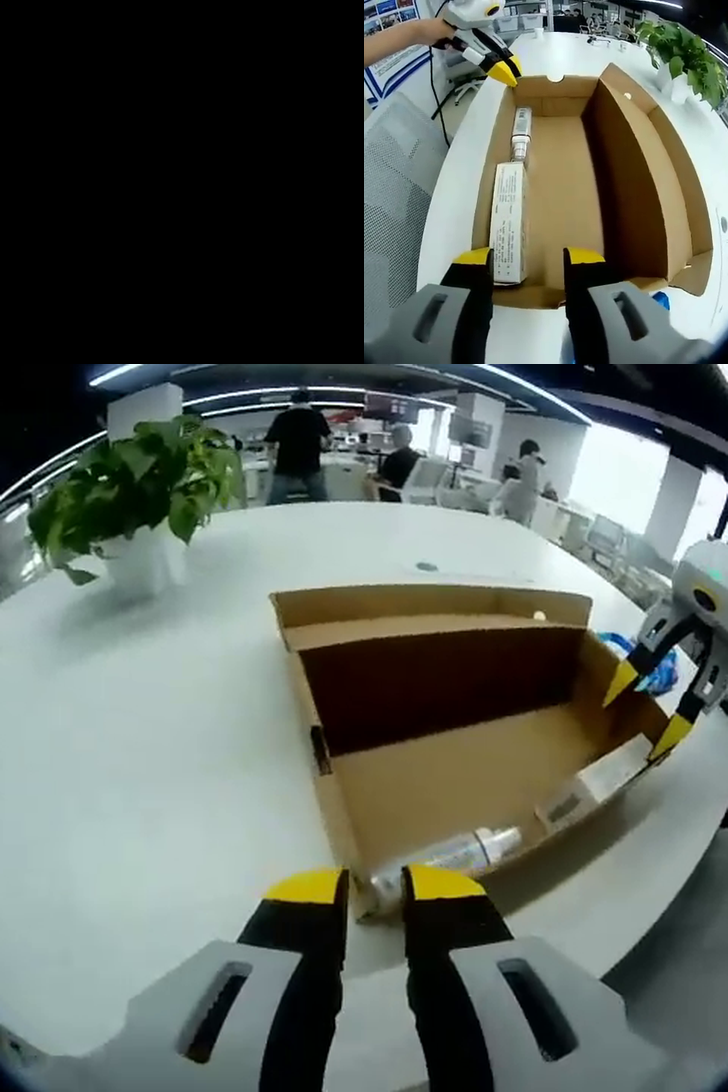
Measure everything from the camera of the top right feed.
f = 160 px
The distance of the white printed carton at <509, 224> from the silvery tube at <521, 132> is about fifteen centimetres.
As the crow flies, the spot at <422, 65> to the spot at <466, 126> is one hundred eighty-seven centimetres.
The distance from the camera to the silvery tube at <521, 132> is twenty-three centimetres.
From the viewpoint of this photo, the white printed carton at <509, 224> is thirteen centimetres away.
